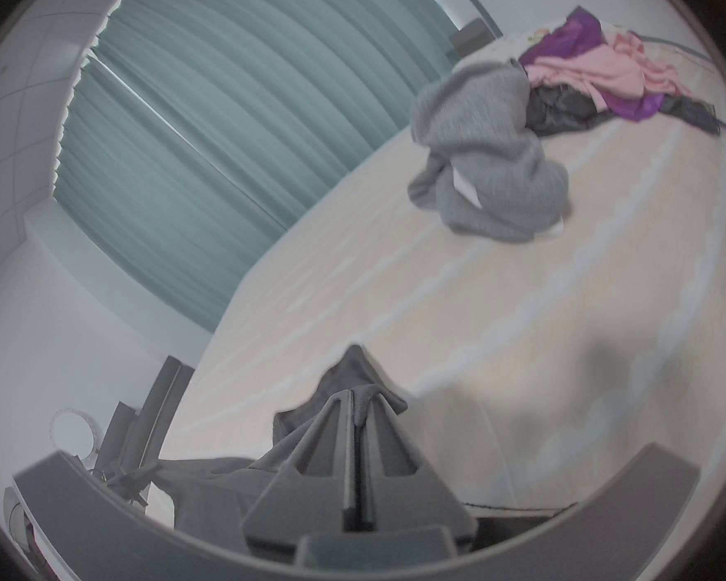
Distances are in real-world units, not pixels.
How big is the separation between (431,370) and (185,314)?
271.5 centimetres

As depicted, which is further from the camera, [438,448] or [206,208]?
[206,208]

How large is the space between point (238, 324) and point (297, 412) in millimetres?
547

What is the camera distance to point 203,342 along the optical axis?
2026 mm

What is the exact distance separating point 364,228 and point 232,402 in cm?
39.8

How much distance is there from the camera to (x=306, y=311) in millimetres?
329

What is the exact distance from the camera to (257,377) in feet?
1.009

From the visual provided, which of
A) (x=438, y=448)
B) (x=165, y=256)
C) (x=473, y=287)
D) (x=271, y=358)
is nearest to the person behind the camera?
(x=438, y=448)

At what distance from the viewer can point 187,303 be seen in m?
1.844

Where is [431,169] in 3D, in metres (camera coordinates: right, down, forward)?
(0.090, -0.155, 0.247)

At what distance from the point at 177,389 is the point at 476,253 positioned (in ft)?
7.891

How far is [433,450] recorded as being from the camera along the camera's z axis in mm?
108

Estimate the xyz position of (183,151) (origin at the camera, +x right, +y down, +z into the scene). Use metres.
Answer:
(-1.185, -0.921, 0.968)

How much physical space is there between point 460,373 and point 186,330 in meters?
2.701

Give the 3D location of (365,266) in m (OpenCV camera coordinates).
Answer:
(0.004, -0.032, 0.289)

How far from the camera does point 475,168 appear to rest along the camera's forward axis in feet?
0.470

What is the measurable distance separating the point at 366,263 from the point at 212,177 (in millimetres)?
1498

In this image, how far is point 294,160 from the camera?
1132 millimetres

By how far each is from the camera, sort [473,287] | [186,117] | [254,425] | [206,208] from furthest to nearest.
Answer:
[206,208] → [186,117] → [254,425] → [473,287]

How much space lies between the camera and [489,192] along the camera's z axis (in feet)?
0.441

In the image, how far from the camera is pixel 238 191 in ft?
3.999

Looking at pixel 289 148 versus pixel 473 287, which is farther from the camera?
pixel 289 148

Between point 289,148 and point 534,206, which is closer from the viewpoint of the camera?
point 534,206
